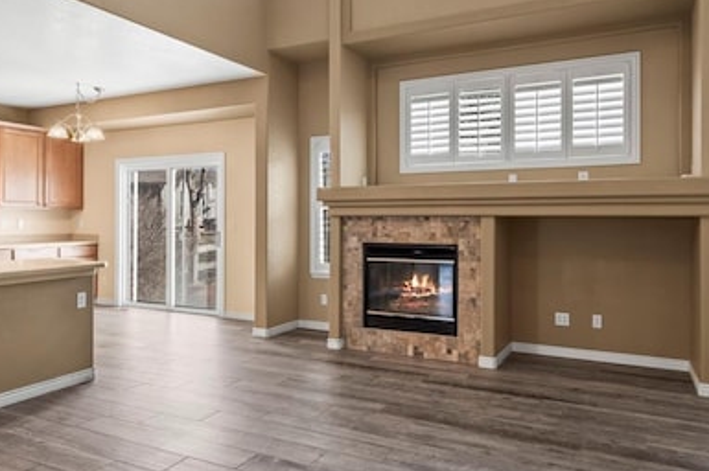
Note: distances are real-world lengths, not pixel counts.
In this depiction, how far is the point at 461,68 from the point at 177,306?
15.7ft

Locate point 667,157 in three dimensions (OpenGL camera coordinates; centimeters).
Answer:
(263, 67, -478)

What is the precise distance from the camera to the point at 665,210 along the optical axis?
4.17m

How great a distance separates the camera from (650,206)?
4219 millimetres

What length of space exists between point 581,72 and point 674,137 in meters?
0.95

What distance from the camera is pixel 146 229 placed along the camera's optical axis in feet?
25.9

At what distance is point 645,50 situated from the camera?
4822 millimetres

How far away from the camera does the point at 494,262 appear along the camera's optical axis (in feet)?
16.1

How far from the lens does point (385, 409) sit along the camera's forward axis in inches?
151

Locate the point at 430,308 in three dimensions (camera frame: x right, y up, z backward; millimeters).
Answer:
(691, -662, -5261)

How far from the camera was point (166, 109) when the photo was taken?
6.59 m

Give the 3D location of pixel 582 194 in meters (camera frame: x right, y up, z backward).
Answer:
(1.78, 0.33, -4.44)

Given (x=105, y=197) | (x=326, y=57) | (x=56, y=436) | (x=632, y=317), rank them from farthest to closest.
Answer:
(x=105, y=197), (x=326, y=57), (x=632, y=317), (x=56, y=436)

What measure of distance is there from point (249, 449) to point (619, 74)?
4.25 m

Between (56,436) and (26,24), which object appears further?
(26,24)

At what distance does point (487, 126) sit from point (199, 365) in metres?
3.46

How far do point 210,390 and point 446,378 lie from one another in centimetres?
184

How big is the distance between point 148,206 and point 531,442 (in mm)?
6196

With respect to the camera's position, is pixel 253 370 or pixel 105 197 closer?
pixel 253 370

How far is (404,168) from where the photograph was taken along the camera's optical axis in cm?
588

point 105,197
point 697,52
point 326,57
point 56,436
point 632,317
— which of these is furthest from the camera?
point 105,197

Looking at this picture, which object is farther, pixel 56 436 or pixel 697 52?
pixel 697 52

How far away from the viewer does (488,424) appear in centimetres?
361
